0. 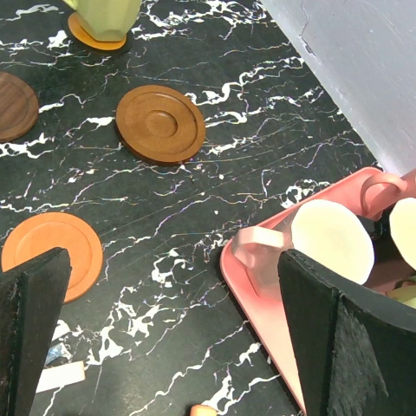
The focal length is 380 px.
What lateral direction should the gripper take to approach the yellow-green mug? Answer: Left
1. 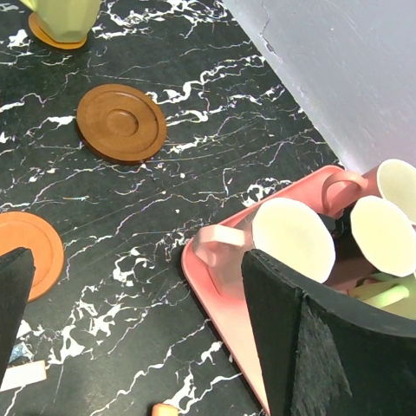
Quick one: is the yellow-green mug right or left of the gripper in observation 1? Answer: Left
